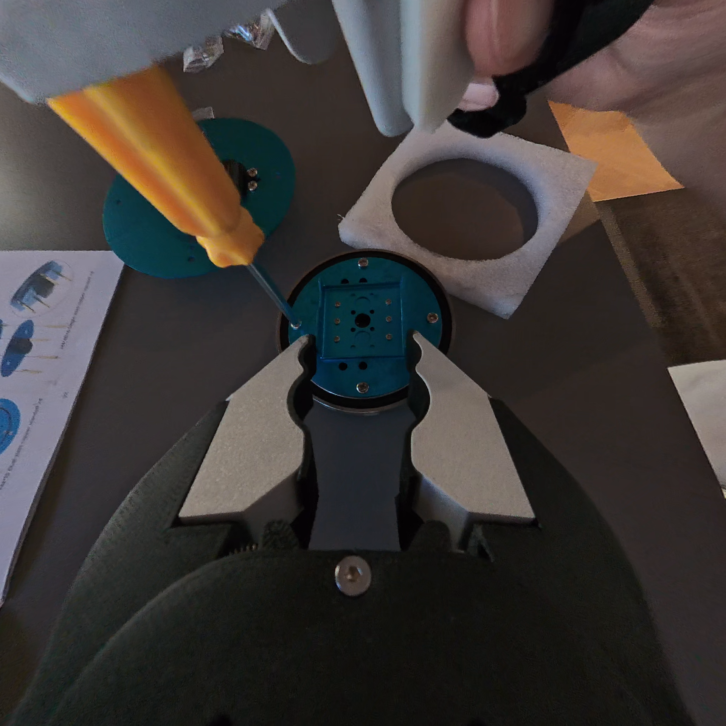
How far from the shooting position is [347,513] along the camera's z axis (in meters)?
0.151

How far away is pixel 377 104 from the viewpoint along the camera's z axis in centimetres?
6.3

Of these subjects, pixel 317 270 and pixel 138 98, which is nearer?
pixel 138 98

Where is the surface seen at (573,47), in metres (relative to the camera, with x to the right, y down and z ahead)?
(0.036, -0.053, 0.052)

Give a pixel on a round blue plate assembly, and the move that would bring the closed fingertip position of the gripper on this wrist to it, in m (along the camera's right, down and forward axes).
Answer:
(377, 373), offset (0.007, 0.019, -0.004)

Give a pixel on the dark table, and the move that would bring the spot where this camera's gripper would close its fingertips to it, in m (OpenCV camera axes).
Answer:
[550, 412], offset (0.096, 0.040, 0.003)

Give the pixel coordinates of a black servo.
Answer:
(237,176)

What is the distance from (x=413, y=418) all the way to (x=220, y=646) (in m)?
0.129

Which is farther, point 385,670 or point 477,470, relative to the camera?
point 477,470

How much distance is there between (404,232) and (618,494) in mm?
182

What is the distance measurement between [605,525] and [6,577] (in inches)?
10.15

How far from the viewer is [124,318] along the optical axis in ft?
0.653

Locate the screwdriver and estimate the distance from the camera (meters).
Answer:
(165, 157), 0.051 meters

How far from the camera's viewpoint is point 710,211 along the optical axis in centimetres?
148.3

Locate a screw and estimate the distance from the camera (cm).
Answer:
[295,324], 15.6 cm

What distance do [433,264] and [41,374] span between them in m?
0.251

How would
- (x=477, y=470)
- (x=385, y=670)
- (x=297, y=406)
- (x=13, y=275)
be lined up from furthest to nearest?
1. (x=13, y=275)
2. (x=297, y=406)
3. (x=477, y=470)
4. (x=385, y=670)

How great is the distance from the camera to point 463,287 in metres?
0.173

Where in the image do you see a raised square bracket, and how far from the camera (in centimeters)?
[363,314], 15.9 centimeters

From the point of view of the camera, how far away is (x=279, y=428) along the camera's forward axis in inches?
3.28

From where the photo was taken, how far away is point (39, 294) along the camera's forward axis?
211mm

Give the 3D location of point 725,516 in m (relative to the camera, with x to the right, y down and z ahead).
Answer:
(0.160, 0.068, 0.135)

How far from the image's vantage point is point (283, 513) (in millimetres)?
71
